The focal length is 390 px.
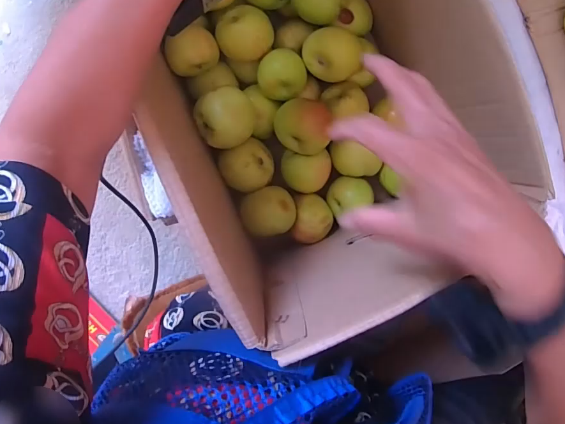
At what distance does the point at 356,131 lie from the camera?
232 mm

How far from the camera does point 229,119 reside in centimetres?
38.9

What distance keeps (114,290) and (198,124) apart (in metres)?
0.533

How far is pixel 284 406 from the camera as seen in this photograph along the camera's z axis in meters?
0.217

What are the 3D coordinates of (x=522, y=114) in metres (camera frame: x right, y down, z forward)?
(0.201, -0.072, 0.273)

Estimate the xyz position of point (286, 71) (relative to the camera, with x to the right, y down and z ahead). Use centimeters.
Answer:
(0.6, -14.8, 39.8)

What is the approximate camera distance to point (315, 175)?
17.78 inches

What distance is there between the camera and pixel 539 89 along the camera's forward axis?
344 mm

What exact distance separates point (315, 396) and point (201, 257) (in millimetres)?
123

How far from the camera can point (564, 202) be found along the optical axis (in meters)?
0.378

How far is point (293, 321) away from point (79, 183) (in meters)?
0.199

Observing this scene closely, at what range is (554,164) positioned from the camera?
0.363 m

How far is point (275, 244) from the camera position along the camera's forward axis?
0.519m

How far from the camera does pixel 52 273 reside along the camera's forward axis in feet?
0.569

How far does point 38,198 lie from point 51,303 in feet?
0.185

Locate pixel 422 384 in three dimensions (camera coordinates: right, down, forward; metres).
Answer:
(0.184, 0.227, 0.454)
